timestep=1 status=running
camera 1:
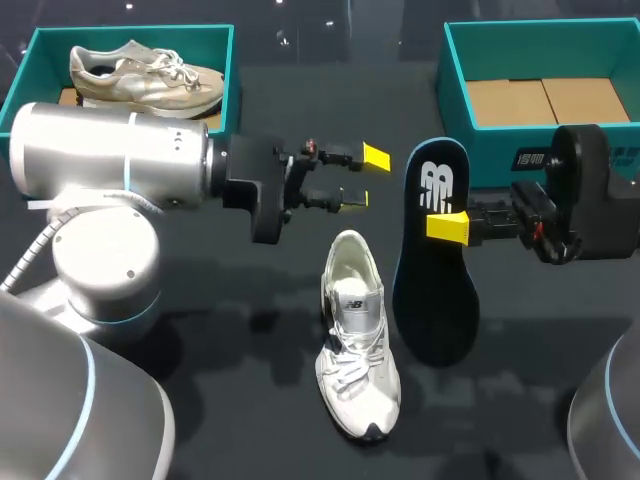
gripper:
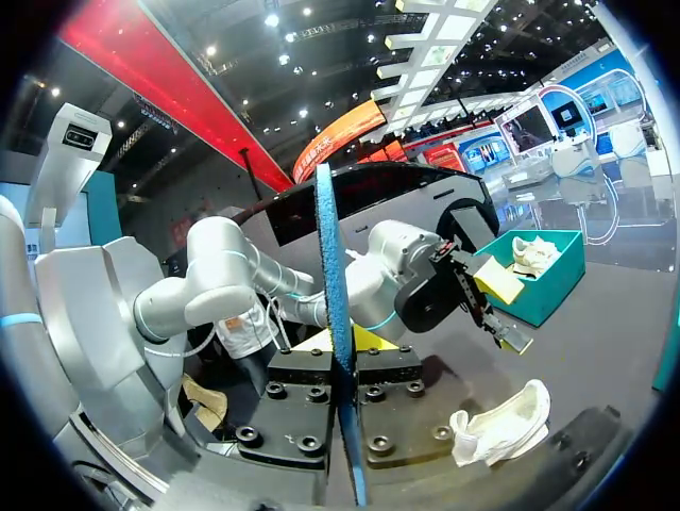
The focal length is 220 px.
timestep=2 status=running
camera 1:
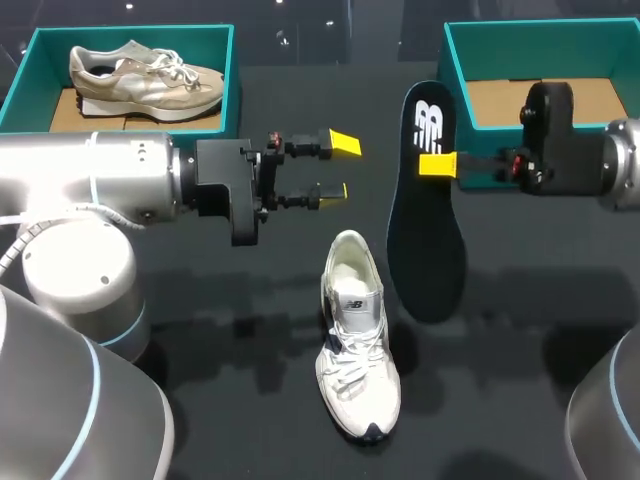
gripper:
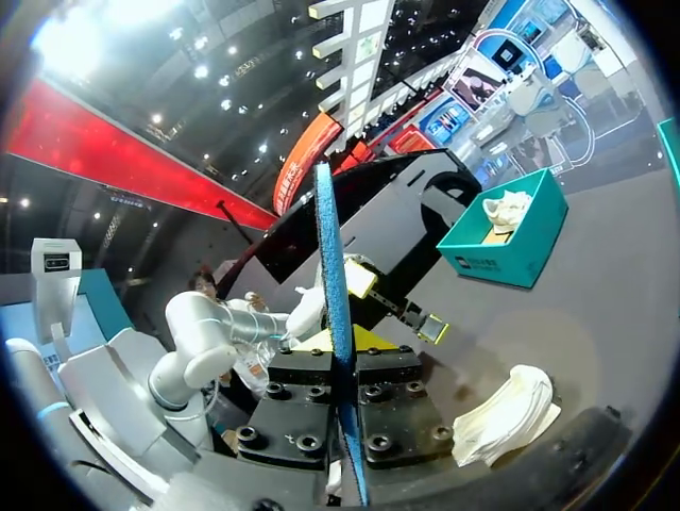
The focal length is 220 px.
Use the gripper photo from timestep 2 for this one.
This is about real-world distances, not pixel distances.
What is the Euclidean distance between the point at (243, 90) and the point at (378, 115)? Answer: Roughly 472cm in a straight line.
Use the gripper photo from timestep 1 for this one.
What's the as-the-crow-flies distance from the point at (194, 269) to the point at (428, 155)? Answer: 780cm or so.
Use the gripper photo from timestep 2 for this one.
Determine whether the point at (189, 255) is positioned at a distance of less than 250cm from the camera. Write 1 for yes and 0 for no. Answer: 0
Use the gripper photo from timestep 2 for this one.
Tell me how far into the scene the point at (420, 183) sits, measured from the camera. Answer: I'd say 273cm.
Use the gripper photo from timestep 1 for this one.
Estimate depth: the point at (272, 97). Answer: 491cm or so.
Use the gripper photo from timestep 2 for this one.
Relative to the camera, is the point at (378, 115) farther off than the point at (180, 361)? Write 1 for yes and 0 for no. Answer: 1
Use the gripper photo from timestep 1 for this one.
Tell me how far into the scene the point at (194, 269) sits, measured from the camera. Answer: That's 33cm.
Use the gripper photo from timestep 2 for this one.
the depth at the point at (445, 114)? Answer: Approximately 617cm.
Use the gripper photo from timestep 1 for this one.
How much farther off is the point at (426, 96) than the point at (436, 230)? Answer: The gap is 349cm.
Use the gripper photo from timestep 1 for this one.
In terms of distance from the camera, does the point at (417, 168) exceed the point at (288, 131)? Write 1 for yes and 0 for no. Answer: 0
